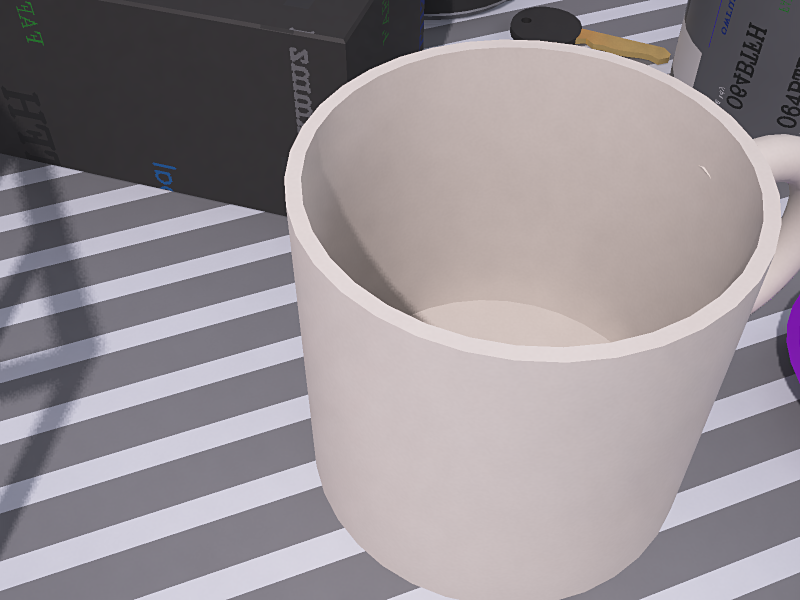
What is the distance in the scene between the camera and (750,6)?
10.65 inches

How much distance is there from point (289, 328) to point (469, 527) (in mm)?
94

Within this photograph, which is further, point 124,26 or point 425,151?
point 124,26

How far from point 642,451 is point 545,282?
87 mm

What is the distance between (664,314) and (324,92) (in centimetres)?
10.4

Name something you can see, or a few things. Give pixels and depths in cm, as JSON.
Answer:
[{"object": "key", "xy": [573, 33], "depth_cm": 35.1}]

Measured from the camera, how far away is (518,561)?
188 millimetres

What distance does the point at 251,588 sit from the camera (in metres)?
0.206

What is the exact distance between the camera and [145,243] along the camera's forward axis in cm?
27.9

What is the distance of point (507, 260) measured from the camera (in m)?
0.247

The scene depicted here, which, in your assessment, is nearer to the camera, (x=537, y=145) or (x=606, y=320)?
(x=537, y=145)

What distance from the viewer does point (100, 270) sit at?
272 mm

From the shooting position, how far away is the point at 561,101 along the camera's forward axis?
0.208 meters

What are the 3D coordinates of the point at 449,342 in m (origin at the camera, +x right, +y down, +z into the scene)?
(0.008, 0.007, 0.145)

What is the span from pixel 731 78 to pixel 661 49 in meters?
0.063

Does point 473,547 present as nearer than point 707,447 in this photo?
Yes

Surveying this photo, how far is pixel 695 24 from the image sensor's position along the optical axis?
0.973ft

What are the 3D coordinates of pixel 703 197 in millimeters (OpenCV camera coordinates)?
(63, -21, 195)
